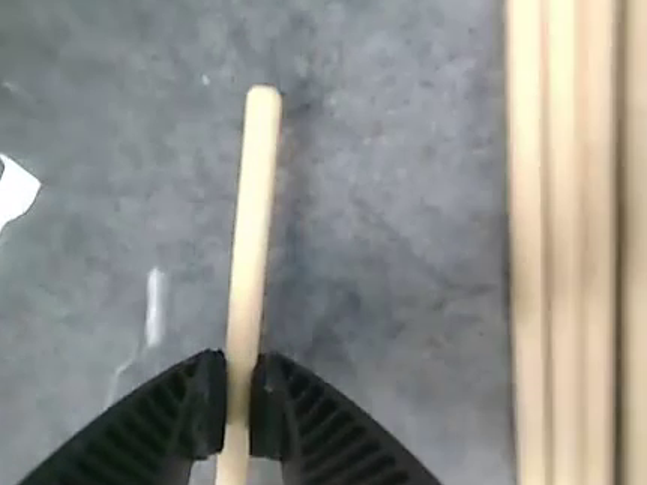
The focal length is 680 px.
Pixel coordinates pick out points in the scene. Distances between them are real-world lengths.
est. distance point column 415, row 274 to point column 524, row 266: 2.1 cm
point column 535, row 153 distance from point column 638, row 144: 1.9 cm
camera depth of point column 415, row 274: 13.3 cm
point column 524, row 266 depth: 13.1 cm
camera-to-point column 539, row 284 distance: 13.2 cm
